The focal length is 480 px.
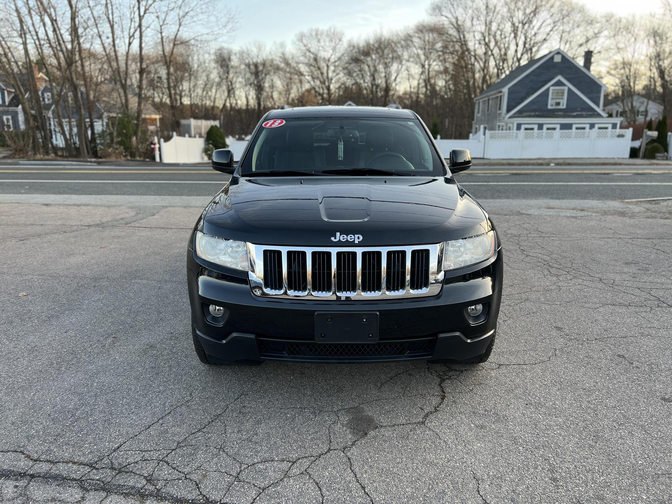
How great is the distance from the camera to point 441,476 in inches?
86.0

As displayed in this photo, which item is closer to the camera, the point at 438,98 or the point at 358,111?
the point at 358,111

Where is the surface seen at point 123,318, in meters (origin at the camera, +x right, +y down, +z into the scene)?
(-1.79, 0.56, 4.03)

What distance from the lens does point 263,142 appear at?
4125 mm

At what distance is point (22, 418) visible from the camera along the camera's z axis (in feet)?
8.59

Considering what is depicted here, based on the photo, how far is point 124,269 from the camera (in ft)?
17.6

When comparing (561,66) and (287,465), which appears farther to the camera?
(561,66)

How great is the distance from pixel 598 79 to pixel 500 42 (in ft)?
43.9

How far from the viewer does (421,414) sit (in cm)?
267

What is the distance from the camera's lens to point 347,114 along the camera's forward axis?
4309 mm

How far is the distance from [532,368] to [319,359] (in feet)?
5.00

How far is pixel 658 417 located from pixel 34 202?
11.1 meters

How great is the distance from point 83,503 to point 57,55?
2975 cm

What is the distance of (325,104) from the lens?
57688 millimetres

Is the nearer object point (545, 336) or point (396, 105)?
point (545, 336)

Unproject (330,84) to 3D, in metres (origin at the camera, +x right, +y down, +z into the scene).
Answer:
(-0.66, -20.12, 57.56)

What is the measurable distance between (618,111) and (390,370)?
81240 mm

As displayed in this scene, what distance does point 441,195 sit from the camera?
3.10 m

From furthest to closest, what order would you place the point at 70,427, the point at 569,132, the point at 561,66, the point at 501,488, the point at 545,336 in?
the point at 561,66 > the point at 569,132 > the point at 545,336 > the point at 70,427 > the point at 501,488

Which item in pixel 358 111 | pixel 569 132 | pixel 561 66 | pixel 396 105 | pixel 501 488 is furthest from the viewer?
pixel 561 66

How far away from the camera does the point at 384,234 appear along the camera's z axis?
2.51 meters

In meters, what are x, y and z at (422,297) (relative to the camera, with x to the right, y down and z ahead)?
(0.45, 0.24, 2.52)

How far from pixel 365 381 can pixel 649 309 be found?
9.10 feet
